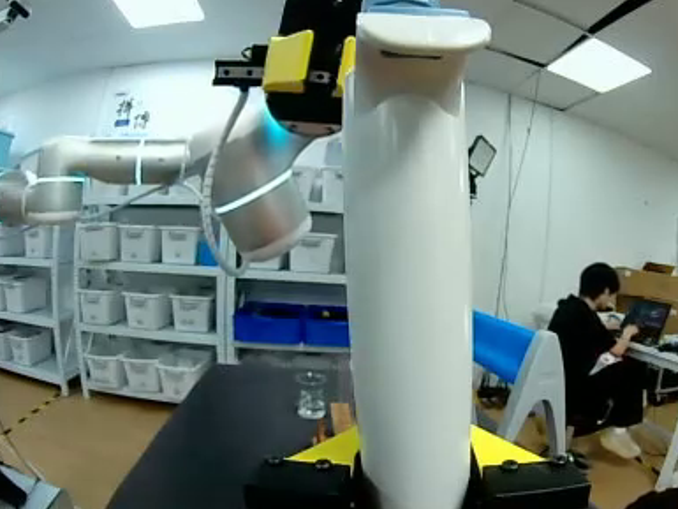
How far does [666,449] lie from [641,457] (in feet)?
0.85

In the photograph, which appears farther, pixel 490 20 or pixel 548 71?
pixel 548 71

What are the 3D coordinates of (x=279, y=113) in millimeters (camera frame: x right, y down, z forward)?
(-44, -97, 244)

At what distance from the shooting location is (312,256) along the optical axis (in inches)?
87.19

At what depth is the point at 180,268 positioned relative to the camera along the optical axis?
2.17 meters

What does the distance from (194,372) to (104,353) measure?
828mm

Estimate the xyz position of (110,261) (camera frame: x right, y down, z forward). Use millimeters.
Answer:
(-1539, 0, 2137)

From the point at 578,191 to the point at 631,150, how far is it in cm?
97.3

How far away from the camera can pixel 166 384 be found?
2130 millimetres

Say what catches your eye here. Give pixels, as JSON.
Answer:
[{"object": "white pipette", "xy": [407, 268]}]

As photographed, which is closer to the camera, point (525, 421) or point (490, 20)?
point (490, 20)

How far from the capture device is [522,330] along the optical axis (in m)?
0.40

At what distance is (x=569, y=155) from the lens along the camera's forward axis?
112.48 inches

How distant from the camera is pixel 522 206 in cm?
283.0

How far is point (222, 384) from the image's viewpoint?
87.2 centimetres

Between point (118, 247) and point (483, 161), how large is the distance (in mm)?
2408

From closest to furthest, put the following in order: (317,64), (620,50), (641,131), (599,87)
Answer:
(317,64) → (620,50) → (599,87) → (641,131)

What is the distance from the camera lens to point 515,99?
9.214 feet
